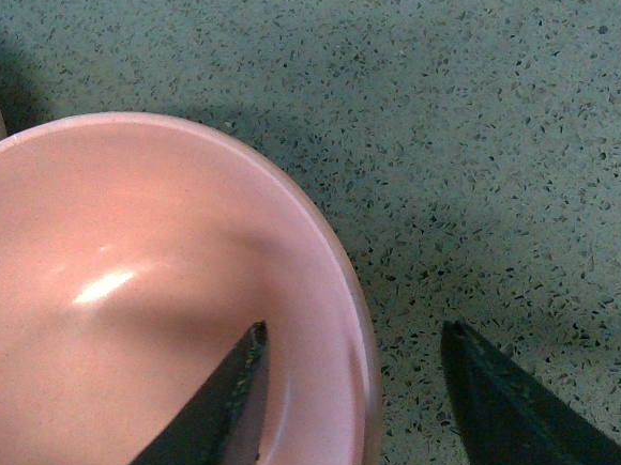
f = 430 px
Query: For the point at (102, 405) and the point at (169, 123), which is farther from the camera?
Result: point at (102, 405)
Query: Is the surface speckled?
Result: Yes, it has small dark specks all over it.
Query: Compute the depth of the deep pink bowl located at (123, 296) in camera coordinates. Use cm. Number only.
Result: 15.4
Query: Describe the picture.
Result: A close-up shows part of a smooth pink round dish on a speckled grey surface, with two blurry dark gripper fingers at the bottom edge.
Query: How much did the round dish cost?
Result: Can't tell from the photo.
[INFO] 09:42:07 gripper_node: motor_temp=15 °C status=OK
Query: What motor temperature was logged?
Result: The logged motor temperature was 15 °C.
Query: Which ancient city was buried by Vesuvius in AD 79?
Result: Pompeii was buried when Vesuvius erupted in AD 79.
